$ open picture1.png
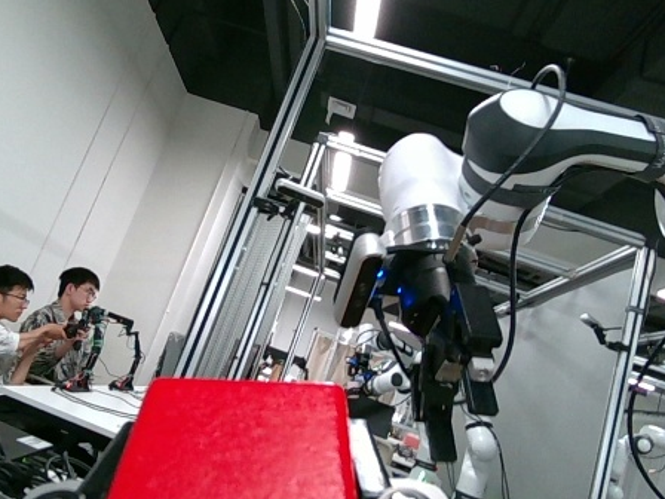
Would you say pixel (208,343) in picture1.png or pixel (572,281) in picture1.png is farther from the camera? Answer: pixel (572,281) in picture1.png
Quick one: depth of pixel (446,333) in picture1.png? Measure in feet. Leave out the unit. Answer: 1.7
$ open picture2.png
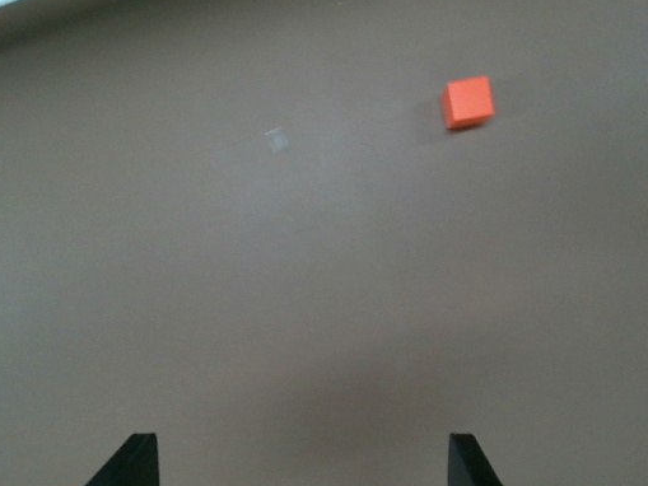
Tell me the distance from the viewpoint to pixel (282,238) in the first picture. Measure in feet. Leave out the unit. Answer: 5.4
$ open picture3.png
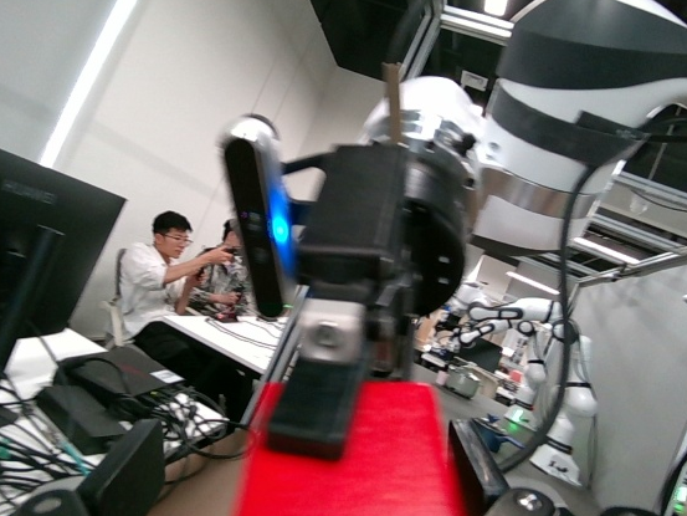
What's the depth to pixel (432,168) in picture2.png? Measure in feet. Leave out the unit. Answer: 2.1
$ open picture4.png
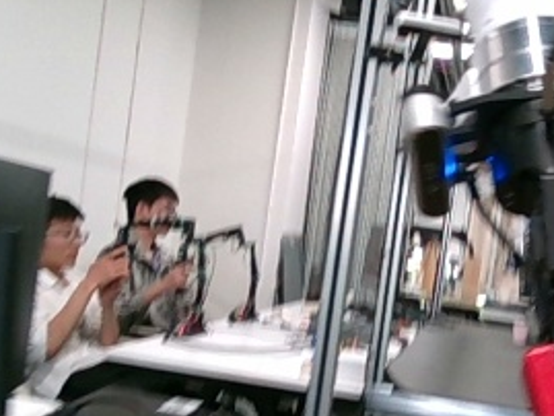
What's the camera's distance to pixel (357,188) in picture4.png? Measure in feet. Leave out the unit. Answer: 4.5
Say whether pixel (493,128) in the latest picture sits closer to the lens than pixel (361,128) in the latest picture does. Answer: yes
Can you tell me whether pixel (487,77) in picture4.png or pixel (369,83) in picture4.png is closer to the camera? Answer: pixel (487,77) in picture4.png
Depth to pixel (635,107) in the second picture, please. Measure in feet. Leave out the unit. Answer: 2.1
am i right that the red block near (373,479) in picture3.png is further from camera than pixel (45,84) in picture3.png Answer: no
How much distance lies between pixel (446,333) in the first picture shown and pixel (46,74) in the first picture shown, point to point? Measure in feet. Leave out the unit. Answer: 11.4
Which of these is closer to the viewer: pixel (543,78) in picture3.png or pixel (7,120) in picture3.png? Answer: pixel (543,78) in picture3.png
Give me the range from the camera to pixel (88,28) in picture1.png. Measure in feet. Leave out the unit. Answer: 11.6
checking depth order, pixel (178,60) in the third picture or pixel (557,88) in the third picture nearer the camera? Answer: pixel (557,88) in the third picture
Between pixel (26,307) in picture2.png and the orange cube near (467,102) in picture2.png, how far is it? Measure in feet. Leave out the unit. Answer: 2.1
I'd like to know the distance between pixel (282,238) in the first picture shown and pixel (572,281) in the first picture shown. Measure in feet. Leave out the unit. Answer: 5.1
